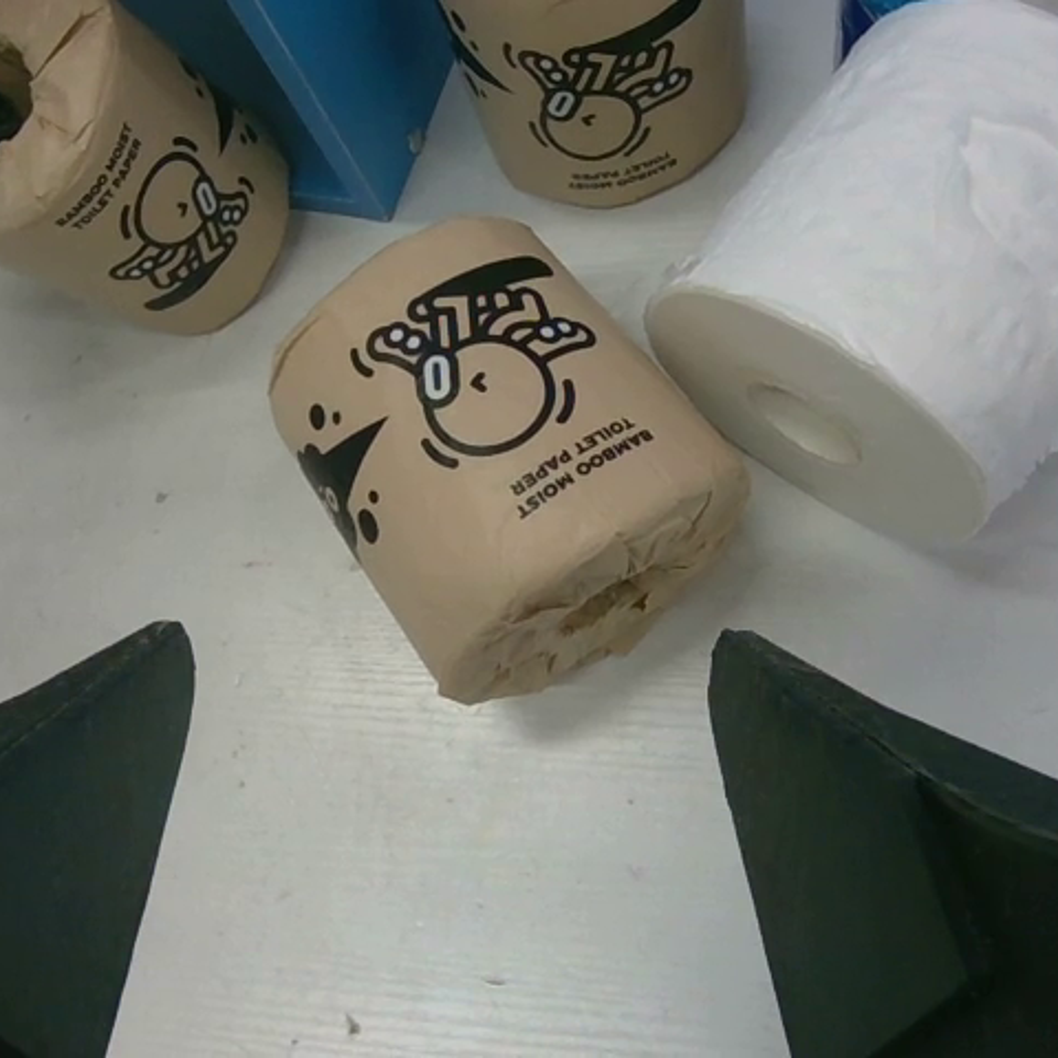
In this photo, the way the printed tan roll at pixel (530, 483) must go, left or right, to reach the white roll at pixel (898, 314) is right.
In this shot, the vertical image direction of the white roll at pixel (898, 314) with respect to the printed tan roll at pixel (530, 483) is up.
